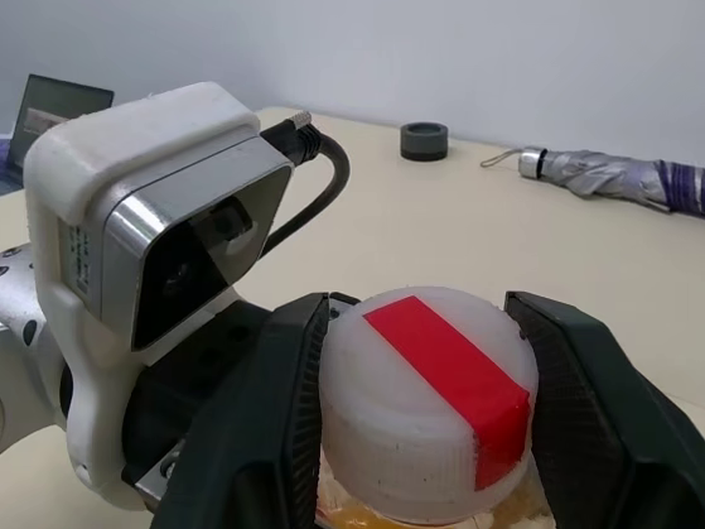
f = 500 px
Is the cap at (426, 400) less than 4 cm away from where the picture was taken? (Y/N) N
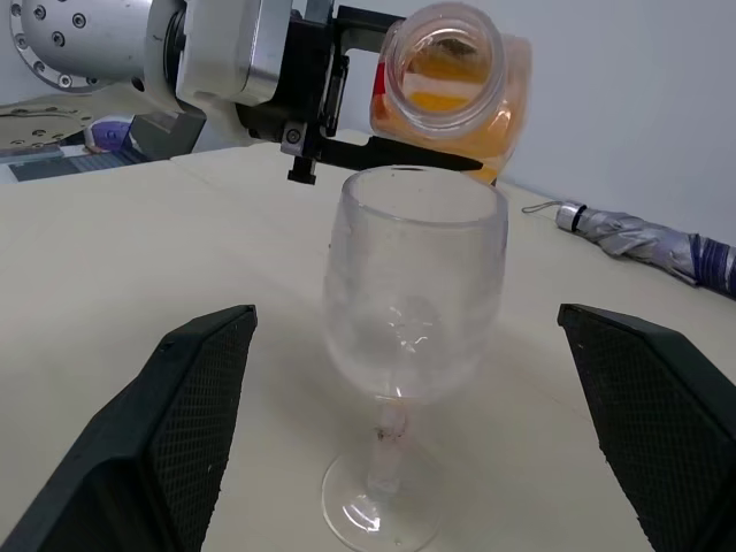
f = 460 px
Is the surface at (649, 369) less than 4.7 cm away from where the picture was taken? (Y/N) N
